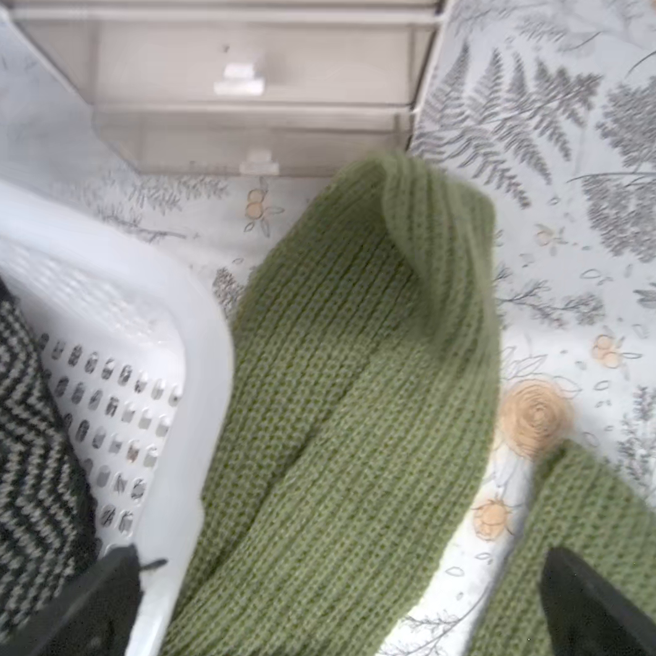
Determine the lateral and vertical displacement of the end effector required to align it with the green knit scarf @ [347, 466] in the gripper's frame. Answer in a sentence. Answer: Shift 0.3 cm to the right and 7.0 cm down.
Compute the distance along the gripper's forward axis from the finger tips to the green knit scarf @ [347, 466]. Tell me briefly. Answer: The green knit scarf @ [347, 466]: 10.6 cm.
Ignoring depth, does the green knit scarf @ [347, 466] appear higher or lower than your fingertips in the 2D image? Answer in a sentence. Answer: In the 2D image, the green knit scarf @ [347, 466] appears higher than the fingertips.
